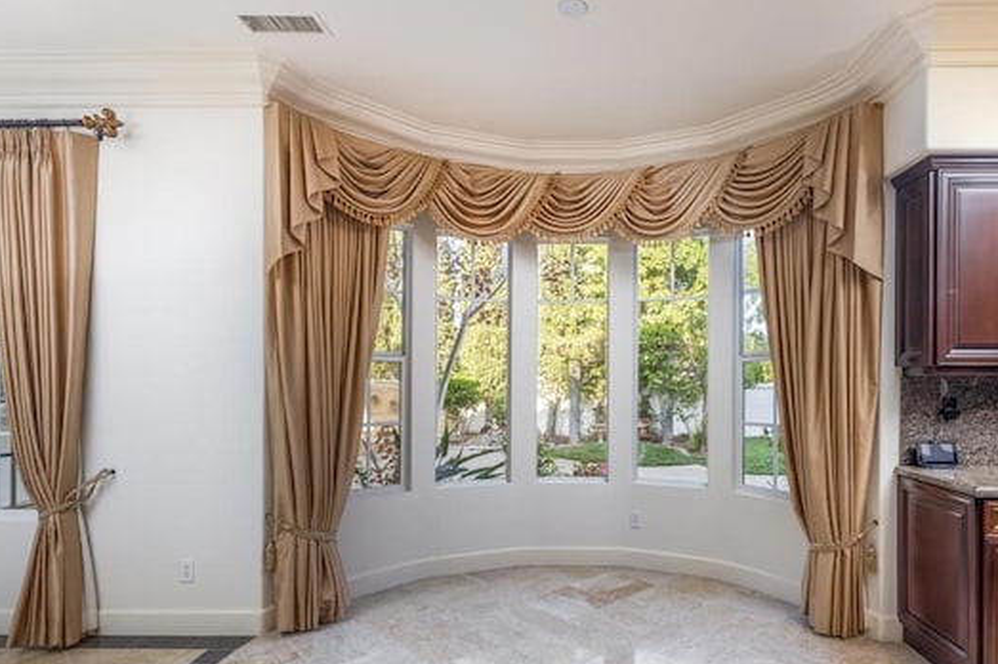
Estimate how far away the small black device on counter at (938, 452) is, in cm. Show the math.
Edge pixels: (911, 453), (958, 453)
Real size ≈ 23.3 cm
Apparent size = 958 − 911 = 47 px
Focal length ≈ 610 px
Depth = focal length × real size ÷ apparent size = 610 × 23.3 ÷ 47 = 302.4 cm
